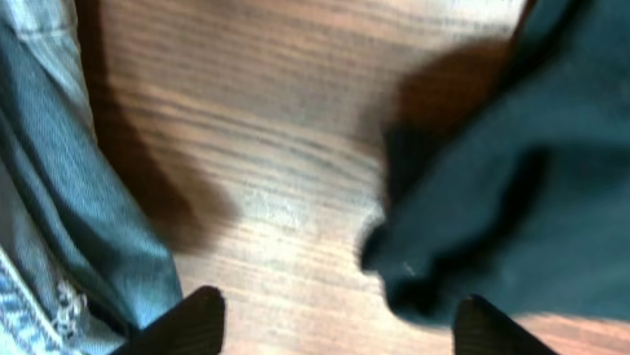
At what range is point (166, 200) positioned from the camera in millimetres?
192

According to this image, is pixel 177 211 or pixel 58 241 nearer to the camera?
pixel 58 241

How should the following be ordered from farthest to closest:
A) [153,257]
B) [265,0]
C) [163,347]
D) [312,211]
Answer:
[312,211] > [153,257] > [265,0] > [163,347]

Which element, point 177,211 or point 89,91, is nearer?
point 89,91

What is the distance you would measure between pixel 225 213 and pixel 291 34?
8.6 centimetres

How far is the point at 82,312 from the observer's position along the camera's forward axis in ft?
0.48

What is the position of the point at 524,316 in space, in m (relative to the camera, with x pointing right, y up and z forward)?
(0.105, -0.070, 0.205)

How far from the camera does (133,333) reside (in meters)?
0.17

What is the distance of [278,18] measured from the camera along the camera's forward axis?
147mm

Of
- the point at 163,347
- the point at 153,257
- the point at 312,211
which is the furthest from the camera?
the point at 312,211

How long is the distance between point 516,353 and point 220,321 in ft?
0.21

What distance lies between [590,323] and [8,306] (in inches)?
9.71

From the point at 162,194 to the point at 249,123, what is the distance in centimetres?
5.5

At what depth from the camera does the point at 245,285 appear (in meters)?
0.21

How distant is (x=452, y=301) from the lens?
19.5 cm

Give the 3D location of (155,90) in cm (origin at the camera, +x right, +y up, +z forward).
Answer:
(-6.1, 3.4, 16.5)

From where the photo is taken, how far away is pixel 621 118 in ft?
0.47

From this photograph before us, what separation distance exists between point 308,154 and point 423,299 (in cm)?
9.1

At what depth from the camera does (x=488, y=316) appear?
0.08m

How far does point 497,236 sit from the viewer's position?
0.18 meters

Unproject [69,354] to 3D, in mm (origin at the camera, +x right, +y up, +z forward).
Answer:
(-84, -60, 151)

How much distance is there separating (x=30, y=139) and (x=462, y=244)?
167 mm

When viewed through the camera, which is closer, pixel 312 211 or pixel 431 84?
pixel 431 84
